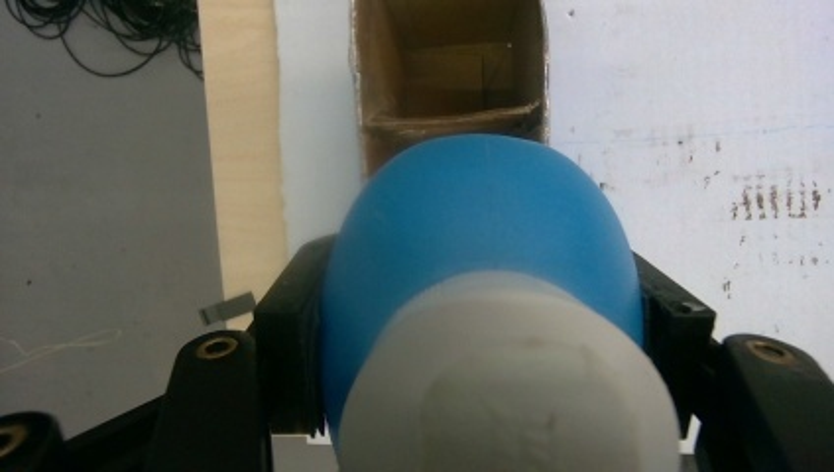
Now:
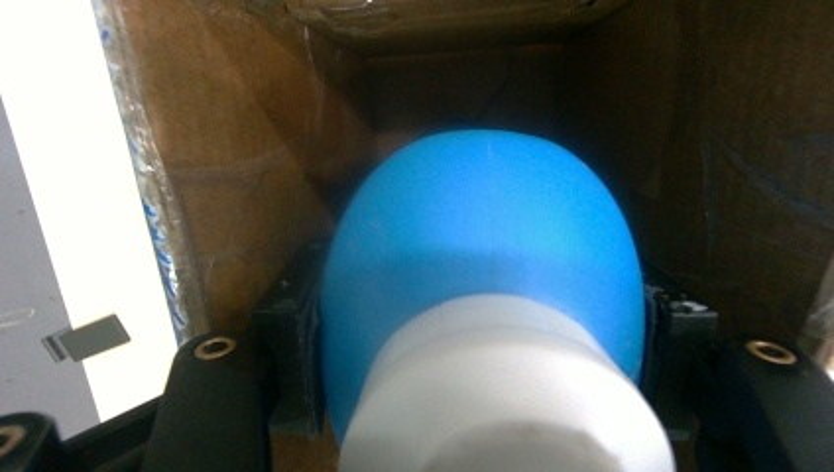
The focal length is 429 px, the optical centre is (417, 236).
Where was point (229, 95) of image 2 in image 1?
[377, 168]
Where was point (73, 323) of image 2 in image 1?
[225, 297]
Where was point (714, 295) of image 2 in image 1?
moved
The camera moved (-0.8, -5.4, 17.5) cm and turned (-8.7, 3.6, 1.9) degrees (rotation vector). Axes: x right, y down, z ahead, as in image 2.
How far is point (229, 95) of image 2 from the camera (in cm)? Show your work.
In image 1: (377, 168)
Lens distortion: small
Corrected for the turn = (377, 168) rotated by (8.7, -3.6, -1.9) degrees = (344, 100)
Parallax in x = 344 - 229 = 115 px
Pixels from centre = 344 - 417 = -73 px
Depth = (focal length × move right - pixels from centre × move ahead) / parallax = (429 × (-0.8) - (-73) × 17.5) / 115 = (-343.2 - (-1277.5)) / 115 = 934.3 / 115 = 8.1 cm
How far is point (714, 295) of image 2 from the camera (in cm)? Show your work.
In image 1: it moved, so can't triangulate
Depth ≈ 7.3 cm
